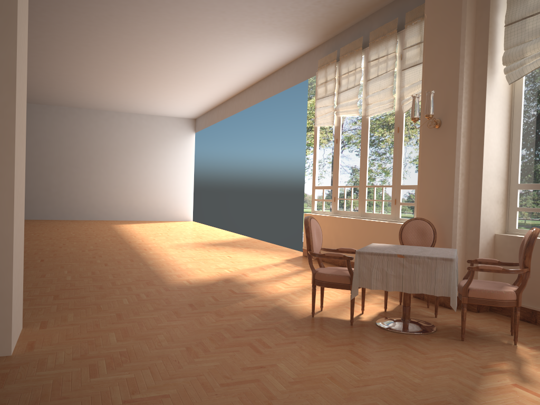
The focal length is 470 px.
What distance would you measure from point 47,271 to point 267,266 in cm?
314

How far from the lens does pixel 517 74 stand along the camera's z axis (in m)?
4.50

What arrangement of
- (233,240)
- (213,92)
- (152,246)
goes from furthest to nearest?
1. (213,92)
2. (233,240)
3. (152,246)

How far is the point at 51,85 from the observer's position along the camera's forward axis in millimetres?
13100

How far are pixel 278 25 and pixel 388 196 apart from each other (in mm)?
3562

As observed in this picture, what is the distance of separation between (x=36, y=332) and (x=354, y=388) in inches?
96.7

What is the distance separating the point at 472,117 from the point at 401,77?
1873mm

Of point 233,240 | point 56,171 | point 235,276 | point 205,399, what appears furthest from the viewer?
point 56,171

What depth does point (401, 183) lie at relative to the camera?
252 inches

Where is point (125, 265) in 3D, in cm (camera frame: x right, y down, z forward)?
(-216, 86, 698)

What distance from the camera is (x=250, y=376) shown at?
288 centimetres

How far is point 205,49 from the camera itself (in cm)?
937

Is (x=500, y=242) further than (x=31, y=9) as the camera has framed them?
No

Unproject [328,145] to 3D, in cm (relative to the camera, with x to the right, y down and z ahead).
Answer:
(104, -112, 830)

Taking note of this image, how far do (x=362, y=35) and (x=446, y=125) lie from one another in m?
3.25

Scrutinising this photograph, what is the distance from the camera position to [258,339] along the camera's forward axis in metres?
3.62

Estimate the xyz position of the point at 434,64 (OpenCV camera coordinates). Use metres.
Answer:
(1.81, -1.57, 5.12)

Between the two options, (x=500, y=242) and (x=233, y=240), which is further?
(x=233, y=240)

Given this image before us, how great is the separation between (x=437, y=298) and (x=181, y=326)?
241 cm

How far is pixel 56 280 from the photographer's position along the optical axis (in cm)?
568

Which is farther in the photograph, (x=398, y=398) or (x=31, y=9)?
(x=31, y=9)

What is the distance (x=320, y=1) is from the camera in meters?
6.91

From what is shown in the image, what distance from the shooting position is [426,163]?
17.1 feet
